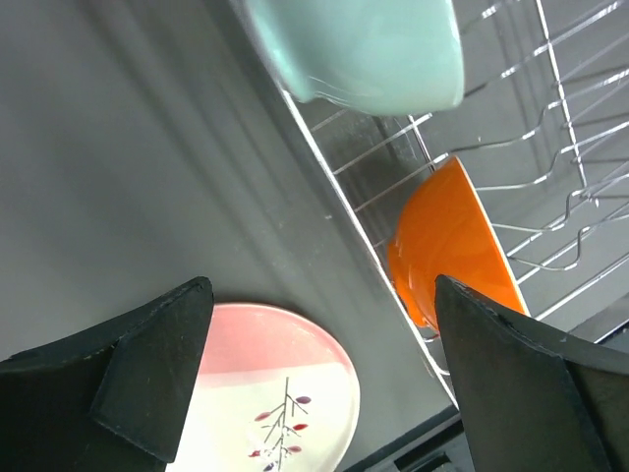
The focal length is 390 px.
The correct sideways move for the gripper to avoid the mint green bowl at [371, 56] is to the left.
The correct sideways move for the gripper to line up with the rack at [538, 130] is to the right.
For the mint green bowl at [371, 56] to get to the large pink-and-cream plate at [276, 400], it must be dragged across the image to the left.
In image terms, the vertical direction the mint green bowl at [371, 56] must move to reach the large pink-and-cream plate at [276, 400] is down.
